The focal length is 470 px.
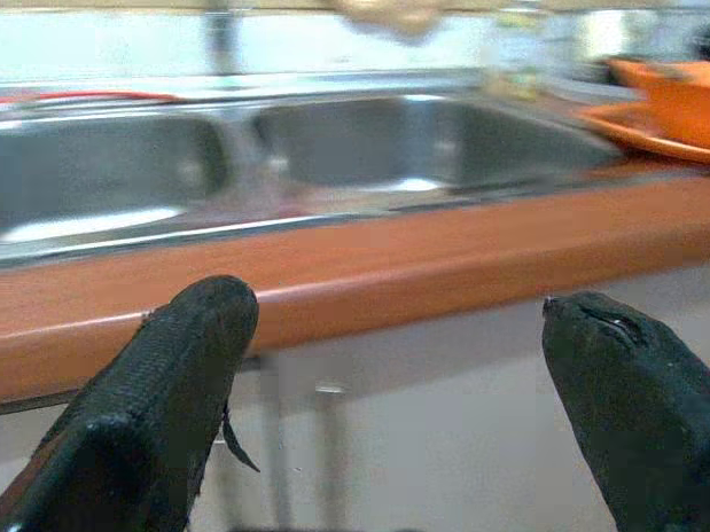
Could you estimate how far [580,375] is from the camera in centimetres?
8.4

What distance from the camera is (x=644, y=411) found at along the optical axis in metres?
0.067

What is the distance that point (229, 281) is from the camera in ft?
0.308

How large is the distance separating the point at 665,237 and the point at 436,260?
16.5cm

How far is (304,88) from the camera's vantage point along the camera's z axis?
690 millimetres

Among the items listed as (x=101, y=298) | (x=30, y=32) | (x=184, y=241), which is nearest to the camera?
(x=101, y=298)

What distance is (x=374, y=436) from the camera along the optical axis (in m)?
0.318

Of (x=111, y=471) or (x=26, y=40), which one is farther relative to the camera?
(x=26, y=40)

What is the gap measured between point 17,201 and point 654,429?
702mm

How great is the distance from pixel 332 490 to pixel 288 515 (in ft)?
0.116

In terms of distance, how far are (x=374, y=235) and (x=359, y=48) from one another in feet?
1.827

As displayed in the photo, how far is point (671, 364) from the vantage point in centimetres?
6.7

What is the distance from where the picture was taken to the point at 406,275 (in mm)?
238

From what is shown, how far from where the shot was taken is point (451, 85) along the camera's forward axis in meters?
0.749

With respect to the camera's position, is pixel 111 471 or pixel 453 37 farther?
pixel 453 37

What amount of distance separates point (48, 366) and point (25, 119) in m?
0.515

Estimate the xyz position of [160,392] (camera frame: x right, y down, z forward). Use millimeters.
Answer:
(-26, 17, 62)

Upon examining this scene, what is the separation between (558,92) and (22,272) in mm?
725

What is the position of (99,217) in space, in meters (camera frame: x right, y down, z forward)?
(-0.347, -0.066, 0.624)

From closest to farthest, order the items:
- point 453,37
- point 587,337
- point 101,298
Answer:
point 587,337, point 101,298, point 453,37

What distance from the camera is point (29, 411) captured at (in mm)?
199

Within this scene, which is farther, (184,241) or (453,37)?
(453,37)

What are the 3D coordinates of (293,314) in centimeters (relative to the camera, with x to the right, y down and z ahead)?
(-3.0, 2.4, 22.4)
